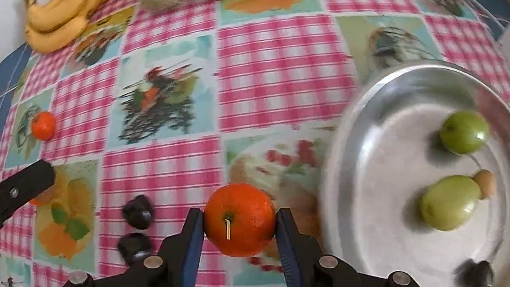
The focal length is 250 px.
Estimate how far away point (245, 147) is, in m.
0.193
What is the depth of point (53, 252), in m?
0.198
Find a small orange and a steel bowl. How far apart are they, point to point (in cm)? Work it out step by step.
Small orange: pixel (239, 212), depth ~ 10.7 cm
Steel bowl: pixel (386, 153), depth ~ 16.6 cm
Offset across the image ~ 11.5 cm
Depth offset = 16.6 - 10.7 = 5.9 cm
Straight-line distance = sqrt(offset across the image**2 + depth offset**2) = sqrt(11.5**2 + 5.9**2) = 12.9 cm
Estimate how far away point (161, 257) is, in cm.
8.0
